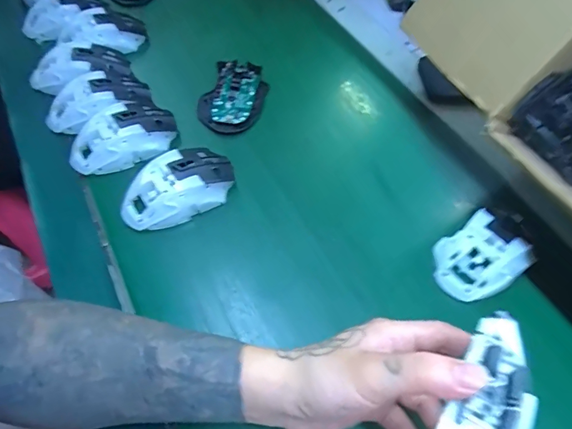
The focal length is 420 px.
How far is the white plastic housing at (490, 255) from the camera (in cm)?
38.4
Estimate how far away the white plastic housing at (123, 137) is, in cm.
45.6
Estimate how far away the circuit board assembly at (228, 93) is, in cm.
51.4
